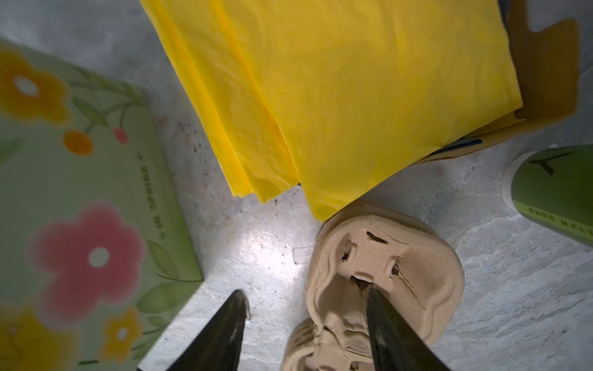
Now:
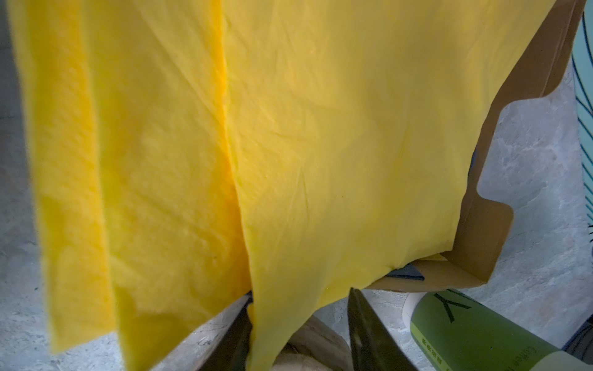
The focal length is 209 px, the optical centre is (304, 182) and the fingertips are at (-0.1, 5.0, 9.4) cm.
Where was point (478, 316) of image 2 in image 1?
[581, 156]
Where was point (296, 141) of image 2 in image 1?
[297, 81]
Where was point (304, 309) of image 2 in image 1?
[354, 187]
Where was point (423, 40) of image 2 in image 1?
out of view
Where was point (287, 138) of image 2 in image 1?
[291, 82]
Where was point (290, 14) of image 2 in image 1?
[267, 16]
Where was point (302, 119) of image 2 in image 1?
[298, 67]
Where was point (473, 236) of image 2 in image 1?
[543, 77]
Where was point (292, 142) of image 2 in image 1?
[295, 83]
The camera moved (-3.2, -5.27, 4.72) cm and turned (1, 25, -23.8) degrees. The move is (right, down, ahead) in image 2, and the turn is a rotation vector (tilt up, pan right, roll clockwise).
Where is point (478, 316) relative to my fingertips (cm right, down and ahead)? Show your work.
In image 1: (581, 156)
Lens distortion: small, but non-square pixels can throw off triangulation
Estimated depth ~ 17.4 cm
Right of the camera ~ 14.4 cm
Down from the camera ~ 10.5 cm
From the fingertips = (right, down, depth) - fingertips = (14.4, 10.5, 17.4) - (-0.1, 5.0, 9.4) = (14.5, 5.5, 8.0) cm
Would closing now pinch that exact spot? no
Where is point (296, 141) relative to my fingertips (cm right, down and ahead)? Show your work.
In image 1: (297, 81)
Lens distortion: small
Corrected for the turn = (297, 81) rotated by (-1, -25, 23.8) degrees = (248, 65)
Disparity in y = 65 - 141 = -76 px
Pixels from centre = 65 - 182 = -117 px
Depth = (focal length * move down - pixels from centre * move ahead) / disparity = (209 * (-5.27) - (-117) * 4.72) / (-76) = (-1101.43 - (-552.24)) / (-76) = -549.19 / (-76) = 7.2 cm
Right of the camera = (x - centre x) * depth / focal length = (296 - 304) * 7.2 / 209 = -0.3 cm
Down from the camera = (y - centre y) * depth / focal length = (141 - 182) * 7.2 / 209 = -1.4 cm
From the fingertips = (right, down, depth) - fingertips = (-0.3, -1.4, 7.2) - (-0.1, 5.0, 9.4) = (-0.2, -6.4, -2.2) cm
Would closing now pinch that exact spot? no
